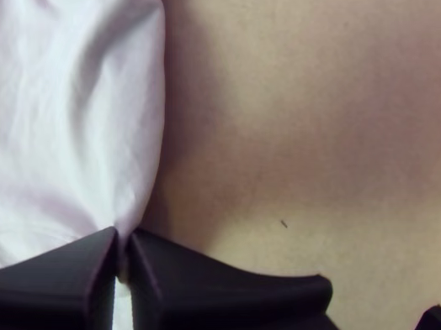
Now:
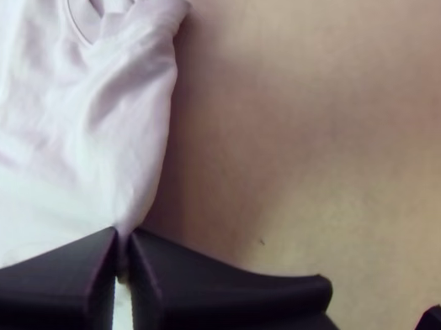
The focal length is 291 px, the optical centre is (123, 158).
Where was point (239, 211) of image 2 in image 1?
[255, 182]
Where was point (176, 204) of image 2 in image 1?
[172, 172]
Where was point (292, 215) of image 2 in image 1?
[324, 190]
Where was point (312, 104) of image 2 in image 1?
[349, 45]
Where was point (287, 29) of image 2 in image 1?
out of view
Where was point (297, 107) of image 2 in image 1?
[330, 47]
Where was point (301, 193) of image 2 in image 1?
[336, 162]
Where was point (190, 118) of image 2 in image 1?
[187, 58]
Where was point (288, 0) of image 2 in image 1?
out of view
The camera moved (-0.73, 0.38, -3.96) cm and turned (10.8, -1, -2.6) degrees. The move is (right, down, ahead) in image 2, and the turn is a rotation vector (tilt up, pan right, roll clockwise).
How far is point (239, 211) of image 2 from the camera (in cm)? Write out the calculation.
Same point in image 1: (255, 182)
Lens distortion: too large to triangulate
Estimated depth ~ 13.8 cm
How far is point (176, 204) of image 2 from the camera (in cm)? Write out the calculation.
Same point in image 1: (172, 172)
Lens distortion: small
Without the rotation = (172, 172) rotated by (-10.8, 1, 2.6) degrees = (177, 231)
Disparity in y = 231 - 204 = 27 px
Pixels from centre = 231 - 158 = 73 px
Depth = (focal length * move down - pixels from centre * move ahead) / disparity = (291 * 0.38 - 73 * (-3.96)) / 27 = (110.58 - (-289.08)) / 27 = 399.66 / 27 = 14.8 cm
